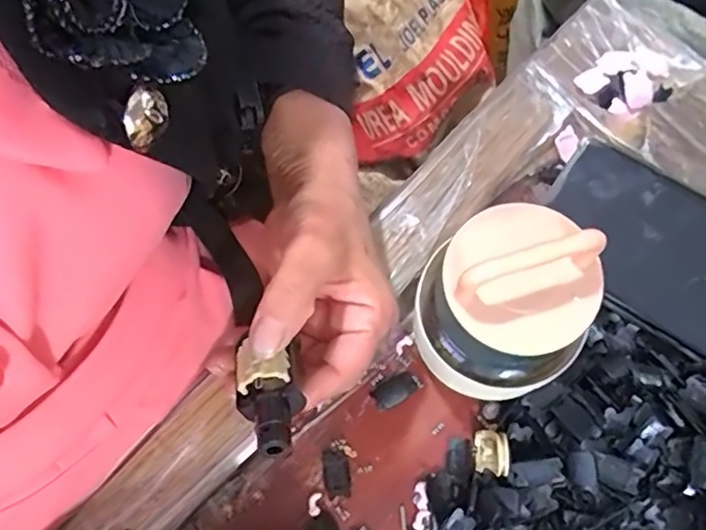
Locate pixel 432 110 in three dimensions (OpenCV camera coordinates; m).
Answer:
(0.108, -0.206, 0.775)

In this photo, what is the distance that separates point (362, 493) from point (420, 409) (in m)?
0.054

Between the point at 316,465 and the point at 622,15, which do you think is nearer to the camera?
the point at 316,465

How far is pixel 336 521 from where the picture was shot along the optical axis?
0.289 metres

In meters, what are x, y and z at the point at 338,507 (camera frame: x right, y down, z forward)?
(-0.007, 0.127, 0.290)

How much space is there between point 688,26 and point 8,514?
0.472 m

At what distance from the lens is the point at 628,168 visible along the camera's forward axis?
30.6cm

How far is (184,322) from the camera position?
30.3 centimetres

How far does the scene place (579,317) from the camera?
0.679 feet

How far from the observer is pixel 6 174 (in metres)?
0.159

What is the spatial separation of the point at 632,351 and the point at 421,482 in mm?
131

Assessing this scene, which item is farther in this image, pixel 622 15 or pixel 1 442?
pixel 622 15

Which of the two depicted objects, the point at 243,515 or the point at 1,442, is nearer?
the point at 1,442

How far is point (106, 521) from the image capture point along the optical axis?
0.935 ft

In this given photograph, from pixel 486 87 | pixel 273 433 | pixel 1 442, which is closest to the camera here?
pixel 273 433

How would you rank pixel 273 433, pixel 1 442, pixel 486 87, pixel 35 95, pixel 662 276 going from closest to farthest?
pixel 35 95, pixel 273 433, pixel 1 442, pixel 662 276, pixel 486 87

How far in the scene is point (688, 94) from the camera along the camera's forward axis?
1.073ft

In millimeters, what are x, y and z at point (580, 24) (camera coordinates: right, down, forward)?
(143, -150, 359)

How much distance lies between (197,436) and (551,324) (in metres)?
0.188

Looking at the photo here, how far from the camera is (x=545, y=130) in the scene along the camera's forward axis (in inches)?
13.33

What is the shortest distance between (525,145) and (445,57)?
46.6 cm

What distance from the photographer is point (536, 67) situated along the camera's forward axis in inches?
13.82

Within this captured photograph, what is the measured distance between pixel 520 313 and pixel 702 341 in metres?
0.141
